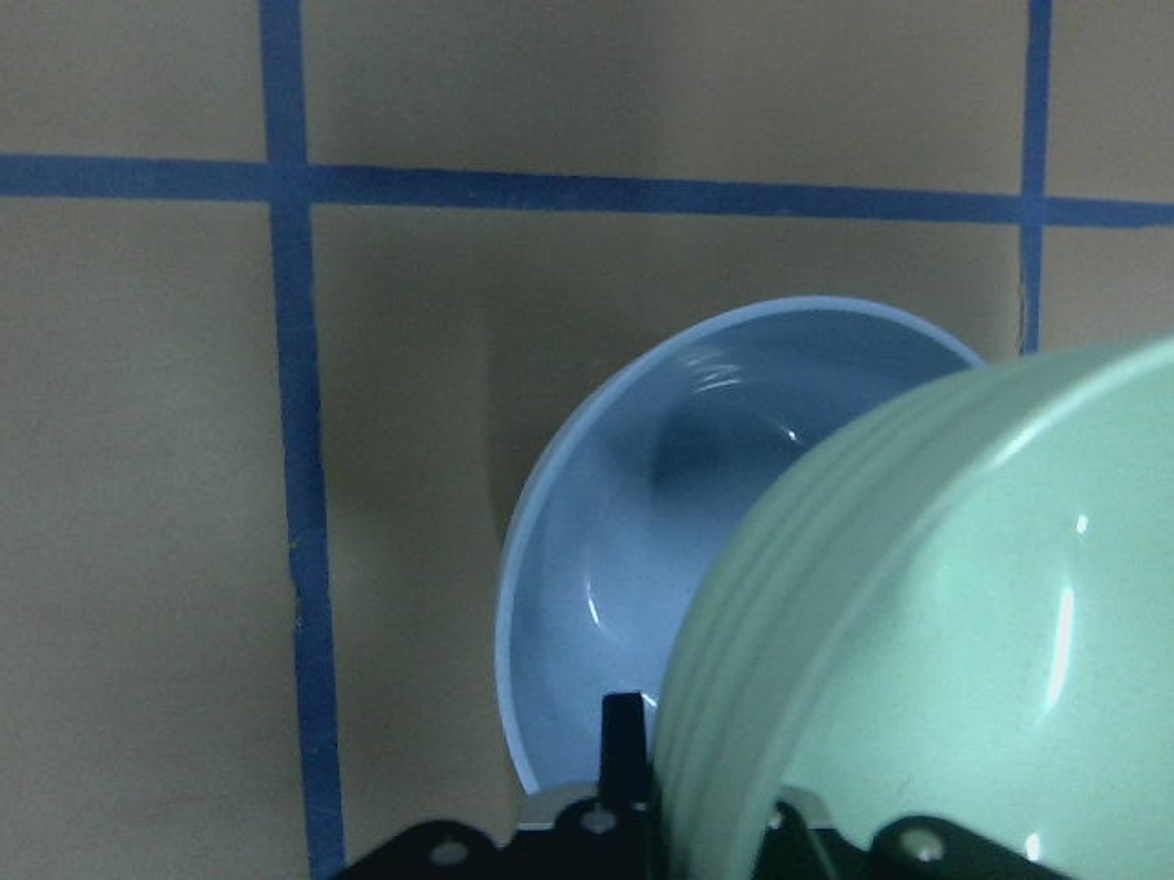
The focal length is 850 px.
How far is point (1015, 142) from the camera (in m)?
0.286
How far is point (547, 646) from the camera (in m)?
0.232
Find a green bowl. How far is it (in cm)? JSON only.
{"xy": [930, 627], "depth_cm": 17.3}
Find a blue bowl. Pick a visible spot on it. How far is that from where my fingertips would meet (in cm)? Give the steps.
Where the fingertips would meet: at (657, 748), depth: about 16.0 cm
Blue bowl: at (633, 499), depth: about 24.6 cm
Ahead = object depth - fingertip depth = 24.6 - 16.0 = 8.6 cm
Right of the fingertips: about 0.0 cm
Down from the fingertips: about -4.1 cm
Total distance = sqrt(ahead^2 + right^2 + down^2) = sqrt(8.6^2 + 0.0^2 + (-4.1)^2) = 9.5 cm
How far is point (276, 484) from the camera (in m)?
0.226
